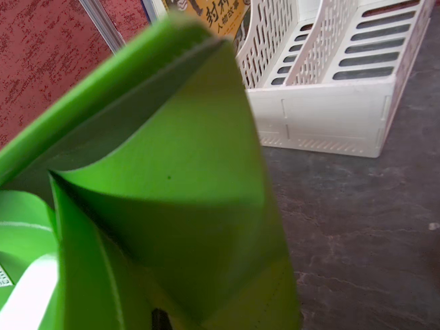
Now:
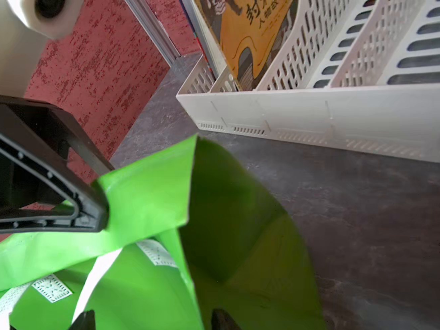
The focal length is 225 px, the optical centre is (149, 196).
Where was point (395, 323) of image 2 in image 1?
[358, 308]
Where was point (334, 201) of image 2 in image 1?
[292, 196]
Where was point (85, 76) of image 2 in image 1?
[39, 77]
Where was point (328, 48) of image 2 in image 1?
[274, 63]
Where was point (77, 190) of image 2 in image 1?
moved
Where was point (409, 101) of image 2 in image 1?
[353, 97]
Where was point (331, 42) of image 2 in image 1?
[277, 58]
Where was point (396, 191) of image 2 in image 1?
[344, 184]
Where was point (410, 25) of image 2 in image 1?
[339, 46]
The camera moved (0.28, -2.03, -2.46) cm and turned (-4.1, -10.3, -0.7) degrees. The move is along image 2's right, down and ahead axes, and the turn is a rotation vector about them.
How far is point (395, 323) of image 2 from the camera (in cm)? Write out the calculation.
In image 1: (358, 308)
Lens distortion: small, but non-square pixels can throw off triangulation
Depth ≈ 18.4 cm
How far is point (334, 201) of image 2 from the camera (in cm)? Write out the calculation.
In image 1: (292, 196)
Lens distortion: small
With the camera's turn undone = (292, 196) rotated by (4.1, 10.3, 0.7) degrees = (357, 181)
Shift in x = 357 - 334 = 23 px
Pixels from centre = 357 - 149 = 208 px
Depth = (focal length · move right - pixels from centre · move ahead) / shift = (225 · 0.28 - 208 · (-2.46)) / 23 = (63 - (-511.68)) / 23 = 574.68 / 23 = 25.0 cm
